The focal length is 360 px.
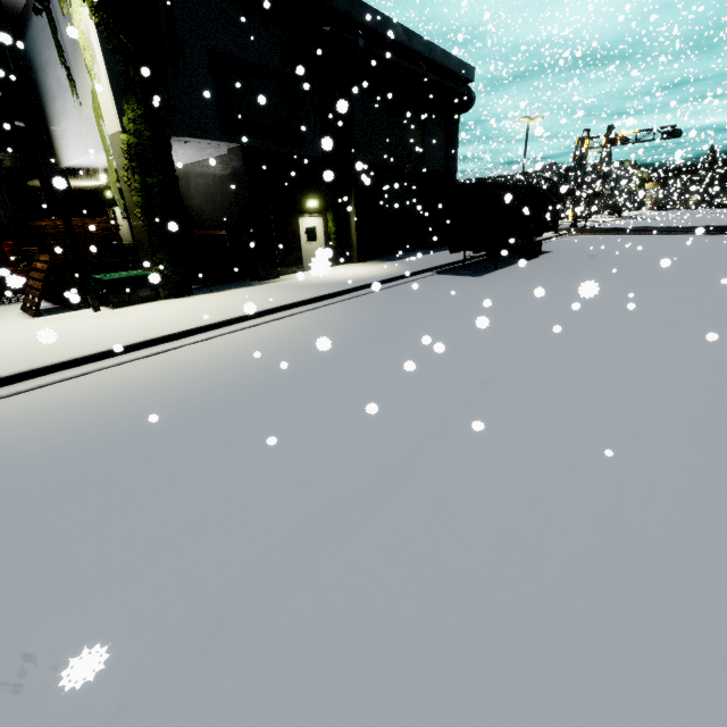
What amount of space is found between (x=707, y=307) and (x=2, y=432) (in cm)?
1486

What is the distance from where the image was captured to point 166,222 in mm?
11711

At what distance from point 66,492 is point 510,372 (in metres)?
6.29

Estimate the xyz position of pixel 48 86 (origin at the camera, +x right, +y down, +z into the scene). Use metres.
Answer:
(-12.21, -10.71, 14.08)

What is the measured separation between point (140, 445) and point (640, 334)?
30.9ft

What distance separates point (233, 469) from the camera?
4.11m

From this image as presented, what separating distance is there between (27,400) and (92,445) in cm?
257

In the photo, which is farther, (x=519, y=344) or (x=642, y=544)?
(x=519, y=344)

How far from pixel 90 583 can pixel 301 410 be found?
2.92m

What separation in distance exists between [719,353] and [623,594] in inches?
250

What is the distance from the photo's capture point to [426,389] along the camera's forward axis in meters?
5.76

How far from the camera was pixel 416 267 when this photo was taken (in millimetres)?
16906

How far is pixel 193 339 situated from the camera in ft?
28.3

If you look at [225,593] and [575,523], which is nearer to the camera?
[225,593]

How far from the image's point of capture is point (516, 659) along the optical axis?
2.25 meters

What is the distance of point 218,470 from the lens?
4.10 m

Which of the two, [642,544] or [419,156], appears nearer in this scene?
[642,544]

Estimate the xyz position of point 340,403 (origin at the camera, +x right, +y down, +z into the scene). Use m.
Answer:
(-0.35, 0.60, 5.43)

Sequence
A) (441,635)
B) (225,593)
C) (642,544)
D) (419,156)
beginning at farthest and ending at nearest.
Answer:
(419,156), (642,544), (225,593), (441,635)

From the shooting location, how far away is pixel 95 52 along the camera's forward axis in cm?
987

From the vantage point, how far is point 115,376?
22.5 feet

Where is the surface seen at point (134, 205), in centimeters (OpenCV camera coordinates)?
(-713, -493, 1132)

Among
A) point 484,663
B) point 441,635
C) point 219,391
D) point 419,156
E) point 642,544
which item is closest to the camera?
point 484,663
